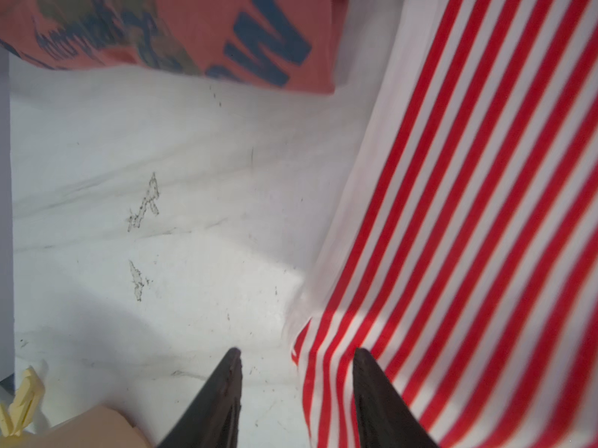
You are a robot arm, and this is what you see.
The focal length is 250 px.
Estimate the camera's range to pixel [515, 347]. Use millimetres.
102 mm

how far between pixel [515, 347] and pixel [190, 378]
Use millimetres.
187 mm

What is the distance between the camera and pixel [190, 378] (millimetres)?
176 mm

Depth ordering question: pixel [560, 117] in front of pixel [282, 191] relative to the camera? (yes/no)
Yes

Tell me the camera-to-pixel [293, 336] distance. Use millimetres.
141 mm

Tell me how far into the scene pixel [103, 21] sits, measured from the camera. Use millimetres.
110 mm

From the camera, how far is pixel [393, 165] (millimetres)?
111 mm

